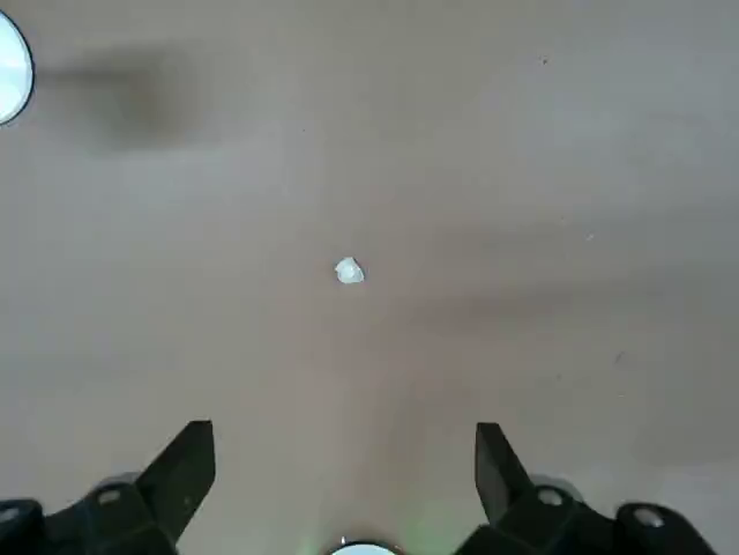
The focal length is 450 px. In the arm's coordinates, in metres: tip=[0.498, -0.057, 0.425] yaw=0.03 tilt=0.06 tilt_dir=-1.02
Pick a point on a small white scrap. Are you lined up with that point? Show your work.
Small white scrap: at (348, 268)
Where the gripper would land: (360, 264)
Error right in the picture ≈ -0.016 m
Error up in the picture ≈ -0.005 m
Picture right, in the arm's axes = (cos(yaw), sin(yaw)) = (cos(0.03), sin(0.03)) = (1.000, 0.030)
Picture up, in the arm's axes = (-sin(yaw), cos(yaw)) = (-0.030, 1.000)
Move = error right * picture right + error up * picture up = -0.016 * (1.000, 0.030) + (-0.005) * (-0.030, 1.000) = (-0.016, -0.005) m
New position = tip + move = (0.498, -0.057) + (-0.016, -0.005) = (0.482, -0.062) m
Length of the move = sqrt((-0.016)^2 + (-0.005)^2) = 0.017 m
Lined up (within 0.02 m)? 0.017 < 0.02, so yes
